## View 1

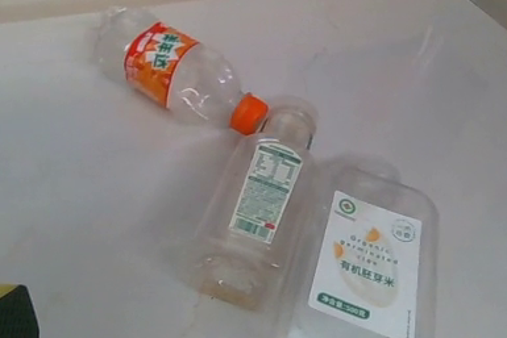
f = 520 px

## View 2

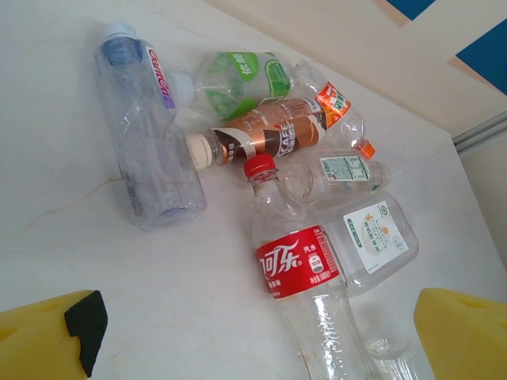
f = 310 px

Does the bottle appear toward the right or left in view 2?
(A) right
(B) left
(B) left

